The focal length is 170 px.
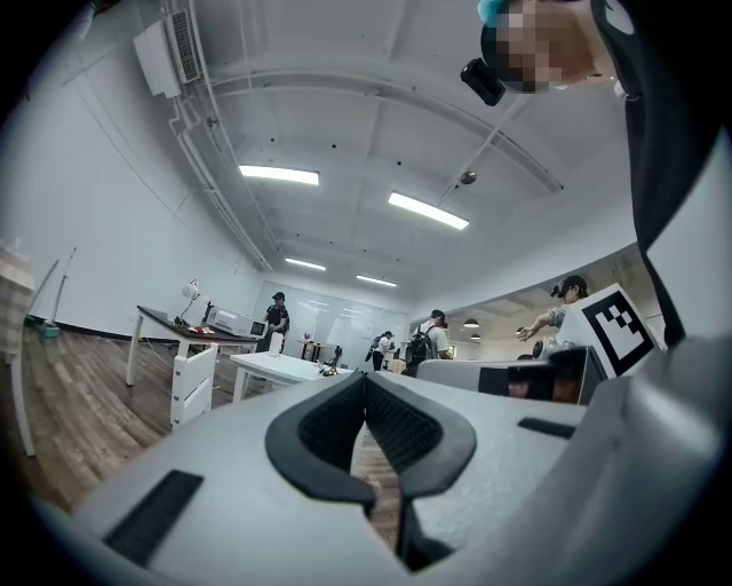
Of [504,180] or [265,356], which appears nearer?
[265,356]

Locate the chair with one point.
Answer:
(192, 386)

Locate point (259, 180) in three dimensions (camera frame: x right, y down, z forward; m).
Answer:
(-2.311, -2.405, 3.036)

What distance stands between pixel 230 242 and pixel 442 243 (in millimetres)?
5410

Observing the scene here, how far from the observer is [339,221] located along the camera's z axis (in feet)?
13.78

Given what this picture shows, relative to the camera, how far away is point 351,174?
2.79 metres

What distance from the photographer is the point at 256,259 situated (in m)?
4.78

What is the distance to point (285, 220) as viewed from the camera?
4.42 m

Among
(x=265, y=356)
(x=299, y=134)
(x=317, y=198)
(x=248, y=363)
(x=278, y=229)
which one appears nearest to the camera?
(x=248, y=363)

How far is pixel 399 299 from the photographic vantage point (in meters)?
6.13

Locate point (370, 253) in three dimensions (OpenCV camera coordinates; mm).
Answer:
(158, -1185, 5447)

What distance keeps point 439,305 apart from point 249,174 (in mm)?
5107

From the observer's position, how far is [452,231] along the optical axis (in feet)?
12.15

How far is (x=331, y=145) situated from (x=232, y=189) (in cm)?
234.5

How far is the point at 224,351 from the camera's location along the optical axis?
3.25 m

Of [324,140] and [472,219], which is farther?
[472,219]

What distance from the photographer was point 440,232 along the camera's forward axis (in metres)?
3.84

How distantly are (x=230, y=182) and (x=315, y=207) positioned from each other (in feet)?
6.42
